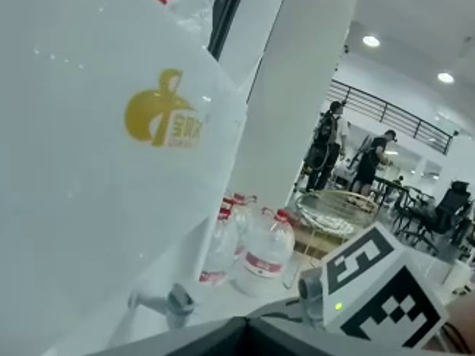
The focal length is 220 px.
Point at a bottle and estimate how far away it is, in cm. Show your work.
Pixel: (269, 251)
Endpoints: (249, 295), (285, 211)
Size in the image = √((285 − 249)² + (295 − 211)²) = 91 px
Real size ≈ 50.4 cm
Depth = focal length × real size / size in the image = 220 × 50.4 / 91 = 121.8 cm
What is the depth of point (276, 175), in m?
1.296
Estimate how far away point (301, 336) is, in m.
0.083
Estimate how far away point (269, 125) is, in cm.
123.4
